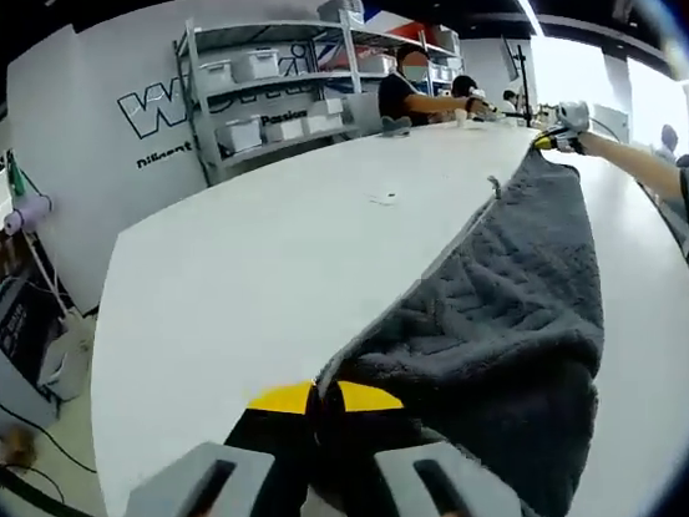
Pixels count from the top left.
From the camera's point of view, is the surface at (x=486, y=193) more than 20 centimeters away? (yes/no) Yes
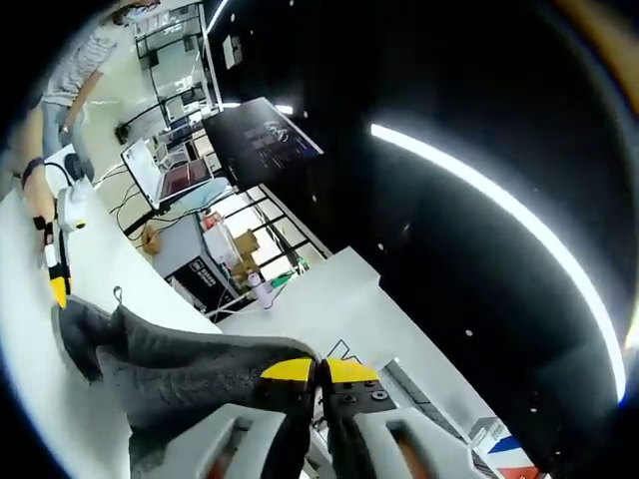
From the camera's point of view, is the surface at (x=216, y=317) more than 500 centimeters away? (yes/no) No
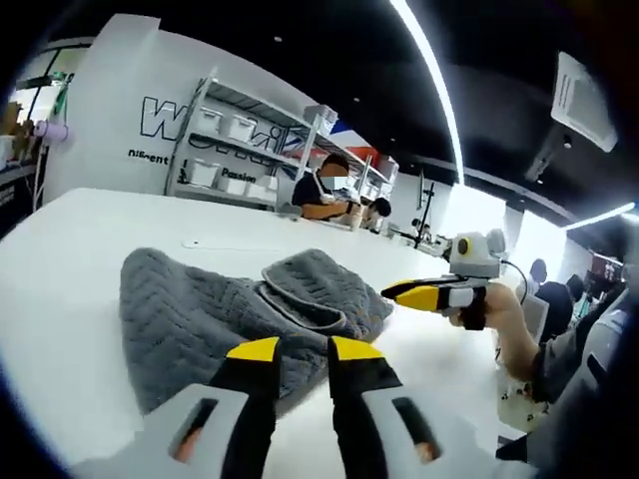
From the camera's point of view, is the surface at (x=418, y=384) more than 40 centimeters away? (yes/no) No
